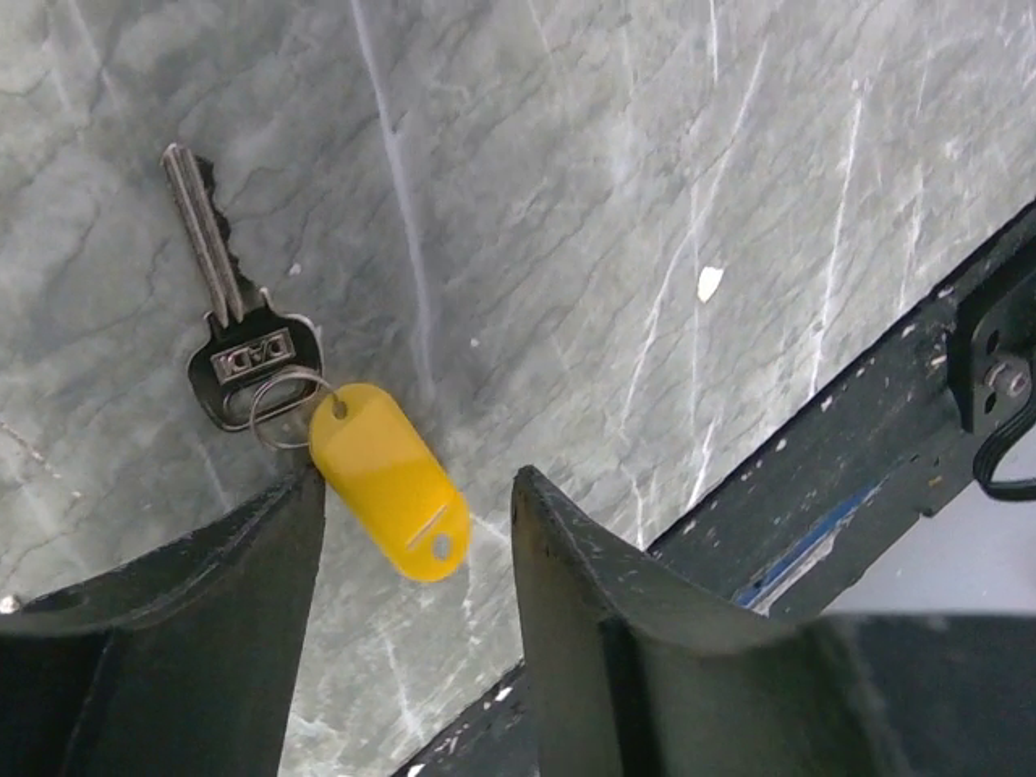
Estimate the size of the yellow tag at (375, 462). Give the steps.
Actual span ≈ 4.7 cm
Edge pixels: (330, 398), (452, 569)
Span in the image = √((452 - 330)² + (569 - 398)²) = 210 px
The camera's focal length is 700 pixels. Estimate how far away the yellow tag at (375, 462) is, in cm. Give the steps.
Depth = focal length · actual span / span in the image = 700 · 4.7 / 210 = 15.7 cm
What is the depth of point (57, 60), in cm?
9.9
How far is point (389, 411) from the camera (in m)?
0.145
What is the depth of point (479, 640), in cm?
20.6
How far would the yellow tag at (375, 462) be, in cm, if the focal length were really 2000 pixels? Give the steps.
Depth = focal length · actual span / span in the image = 2000 · 4.7 / 210 = 44.8 cm
